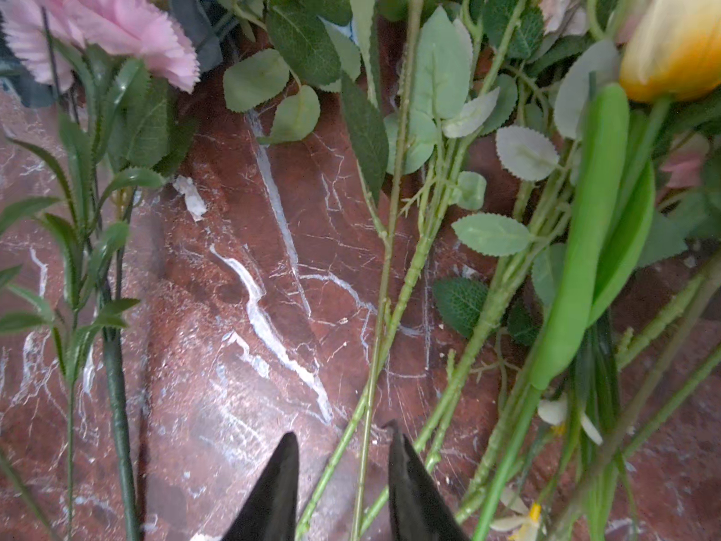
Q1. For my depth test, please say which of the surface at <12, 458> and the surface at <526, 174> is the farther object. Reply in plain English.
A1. The surface at <12, 458> is deeper.

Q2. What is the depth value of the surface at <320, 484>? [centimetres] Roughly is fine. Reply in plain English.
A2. The depth is 17 centimetres.

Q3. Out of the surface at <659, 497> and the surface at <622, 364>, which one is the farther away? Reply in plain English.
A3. The farther one is the surface at <659, 497>.

